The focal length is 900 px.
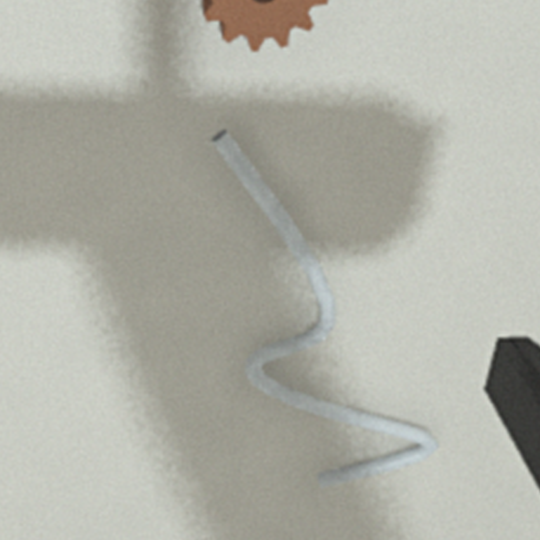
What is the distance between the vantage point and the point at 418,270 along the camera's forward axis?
364mm

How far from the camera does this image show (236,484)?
413 millimetres

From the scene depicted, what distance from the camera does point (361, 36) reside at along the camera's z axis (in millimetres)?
314

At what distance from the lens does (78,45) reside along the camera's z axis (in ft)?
1.00

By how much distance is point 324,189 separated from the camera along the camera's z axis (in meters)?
0.34

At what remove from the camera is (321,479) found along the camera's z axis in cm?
40.8

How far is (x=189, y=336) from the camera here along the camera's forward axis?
37.0cm

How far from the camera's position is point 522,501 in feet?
1.42
